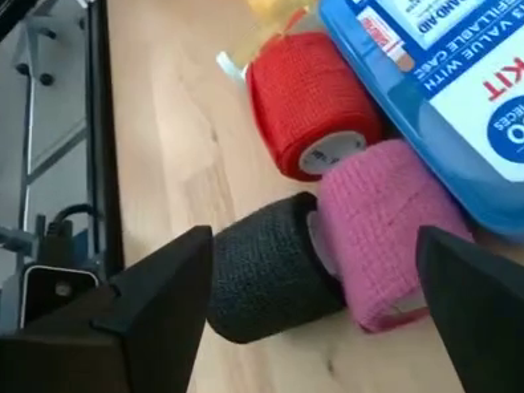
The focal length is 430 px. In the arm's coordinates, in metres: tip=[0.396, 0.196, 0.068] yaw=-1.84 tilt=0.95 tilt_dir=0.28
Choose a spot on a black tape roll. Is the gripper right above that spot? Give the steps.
Black tape roll: at (276, 291)
Going straight down, the gripper lands at: (377, 268)
Error right in the picture: about -0.042 m
Error up in the picture: about -0.003 m
Picture right, in the arm's axes = (cos(yaw), sin(yaw)) = (cos(-1.84), sin(-1.84)) = (-0.266, -0.964)
Picture up, in the arm's axes = (-sin(yaw), cos(yaw)) = (0.964, -0.266)
Move = error right * picture right + error up * picture up = -0.042 * (-0.266, -0.964) + (-0.003) * (0.964, -0.266) = (0.008, 0.041) m
Goal = tip + move = (0.396, 0.196) + (0.008, 0.041) = (0.404, 0.237) m
Distance to move = sqrt(0.008^2 + 0.041^2) = 0.042 m
Lined up (within 0.02 m)? 0.042 >= 0.02, so no
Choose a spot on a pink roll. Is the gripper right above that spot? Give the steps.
Pink roll: at (385, 198)
Going straight down, the gripper lands at: (377, 268)
Error right in the picture: about 0.004 m
Error up in the picture: about 0.022 m
Picture right, in the arm's axes = (cos(yaw), sin(yaw)) = (cos(-1.84), sin(-1.84)) = (-0.266, -0.964)
Picture up, in the arm's axes = (-sin(yaw), cos(yaw)) = (0.964, -0.266)
Move = error right * picture right + error up * picture up = 0.004 * (-0.266, -0.964) + 0.022 * (0.964, -0.266) = (0.020, -0.010) m
Goal = tip + move = (0.396, 0.196) + (0.020, -0.010) = (0.416, 0.186) m
Distance to move = sqrt(0.020^2 + (-0.010)^2) = 0.022 m
Lined up (within 0.02 m)? 0.022 >= 0.02, so no
